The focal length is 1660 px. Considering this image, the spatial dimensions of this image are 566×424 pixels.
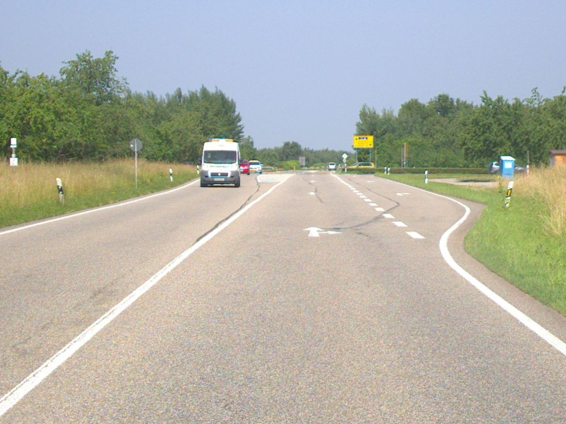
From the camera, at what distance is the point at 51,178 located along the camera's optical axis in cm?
5212

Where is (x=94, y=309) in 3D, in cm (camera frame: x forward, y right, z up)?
(1647, -186, -95)

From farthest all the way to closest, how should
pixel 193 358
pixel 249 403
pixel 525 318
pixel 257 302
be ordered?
pixel 257 302 → pixel 525 318 → pixel 193 358 → pixel 249 403

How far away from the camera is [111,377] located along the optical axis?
1156cm

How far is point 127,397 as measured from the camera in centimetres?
1066

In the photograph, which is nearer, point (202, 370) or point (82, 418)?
point (82, 418)

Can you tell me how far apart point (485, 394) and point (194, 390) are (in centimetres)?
191

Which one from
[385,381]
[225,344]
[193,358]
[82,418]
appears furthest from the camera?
[225,344]

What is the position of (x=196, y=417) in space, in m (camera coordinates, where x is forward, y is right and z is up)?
(9.90, -0.52, -1.22)

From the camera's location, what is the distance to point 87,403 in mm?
10372

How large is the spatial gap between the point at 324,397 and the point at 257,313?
18.6ft

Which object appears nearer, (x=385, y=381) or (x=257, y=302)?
(x=385, y=381)

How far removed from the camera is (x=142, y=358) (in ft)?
41.4

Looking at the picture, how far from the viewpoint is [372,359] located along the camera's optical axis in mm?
12644

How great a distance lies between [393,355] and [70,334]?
3.02 m

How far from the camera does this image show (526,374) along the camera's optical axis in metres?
12.0

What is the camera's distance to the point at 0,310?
53.8ft

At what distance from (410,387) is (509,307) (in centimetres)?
637

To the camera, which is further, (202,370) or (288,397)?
(202,370)

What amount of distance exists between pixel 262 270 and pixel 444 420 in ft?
41.9

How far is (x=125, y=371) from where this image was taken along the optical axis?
11874 millimetres

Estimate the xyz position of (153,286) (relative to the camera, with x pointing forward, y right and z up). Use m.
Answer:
(19.49, -1.52, -0.87)

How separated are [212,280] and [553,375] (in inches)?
355
